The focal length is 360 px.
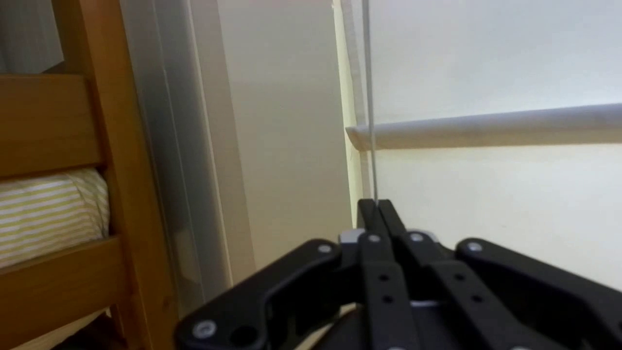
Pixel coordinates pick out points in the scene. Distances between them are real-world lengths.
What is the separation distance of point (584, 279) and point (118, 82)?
1.382 ft

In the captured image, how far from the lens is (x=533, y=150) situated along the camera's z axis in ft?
0.710

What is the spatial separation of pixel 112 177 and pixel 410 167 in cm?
31.6

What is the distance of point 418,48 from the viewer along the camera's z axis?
0.246 meters

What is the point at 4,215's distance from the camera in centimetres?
32.7

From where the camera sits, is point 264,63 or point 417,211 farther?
point 264,63

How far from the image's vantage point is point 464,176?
0.246 metres

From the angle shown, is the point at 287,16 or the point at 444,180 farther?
the point at 287,16

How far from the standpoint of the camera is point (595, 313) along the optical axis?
9.1 centimetres

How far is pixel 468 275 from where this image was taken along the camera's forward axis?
0.322ft

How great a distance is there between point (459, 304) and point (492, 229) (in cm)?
17.8

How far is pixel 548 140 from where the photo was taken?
0.210 meters

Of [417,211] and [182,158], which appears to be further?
[182,158]

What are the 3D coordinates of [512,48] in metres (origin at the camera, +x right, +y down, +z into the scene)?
(0.118, -0.076, 0.211)

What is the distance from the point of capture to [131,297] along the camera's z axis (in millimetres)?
418

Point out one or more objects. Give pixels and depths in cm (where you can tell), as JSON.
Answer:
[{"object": "thin pull cord", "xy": [369, 87]}, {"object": "wooden bunk bed post", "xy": [122, 170], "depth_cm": 39.0}]

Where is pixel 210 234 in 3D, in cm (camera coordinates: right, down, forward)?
(-13.4, 7.6, 47.0)

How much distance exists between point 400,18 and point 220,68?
223mm
